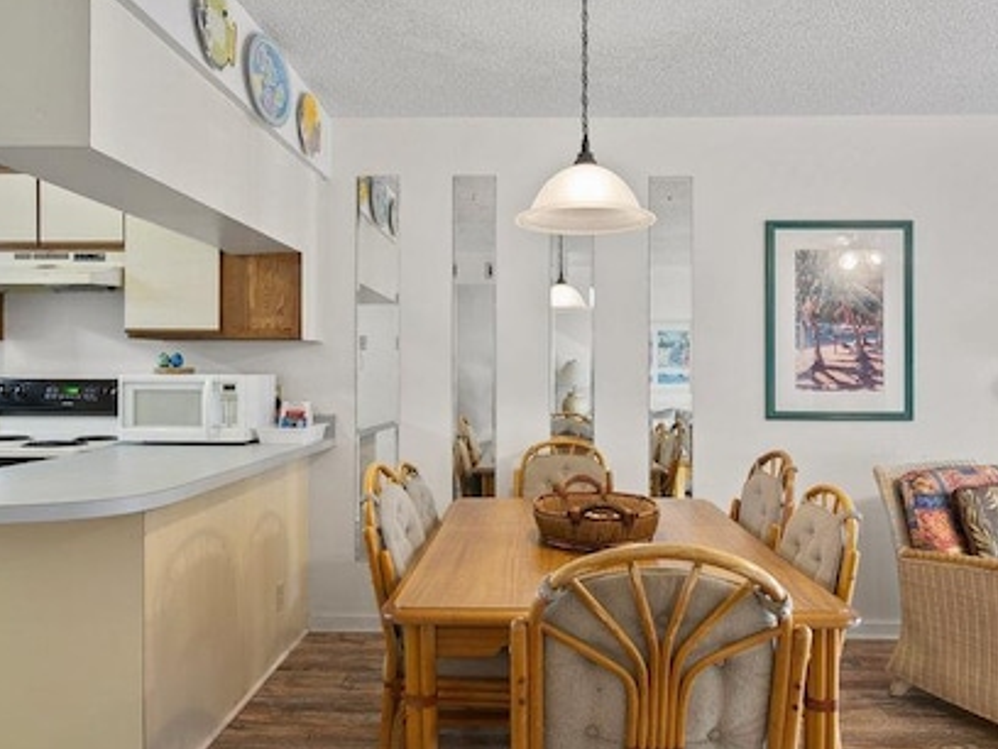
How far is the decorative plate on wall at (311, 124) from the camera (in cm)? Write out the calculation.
Opposite edges: (309, 91), (309, 157)
True size ≈ 28.7 cm
Size in pixels = 157 - 91 = 66 px
Focal length ≈ 810 px
Distance from the camera = focal length * true size / size in pixels = 810 * 28.7 / 66 = 352.2 cm
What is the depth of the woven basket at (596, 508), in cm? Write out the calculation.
Opposite edges: (533, 513), (659, 513)
True size ≈ 34.4 cm
Size in pixels = 659 - 533 = 126 px
Distance from the camera = focal length * true size / size in pixels = 810 * 34.4 / 126 = 221.1 cm
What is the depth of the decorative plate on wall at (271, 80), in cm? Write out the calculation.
Opposite edges: (260, 32), (276, 129)
True size ≈ 36.7 cm
Size in pixels = sqrt((276 - 260)^2 + (129 - 32)^2) = 98 px
Distance from the camera = focal length * true size / size in pixels = 810 * 36.7 / 98 = 303.3 cm
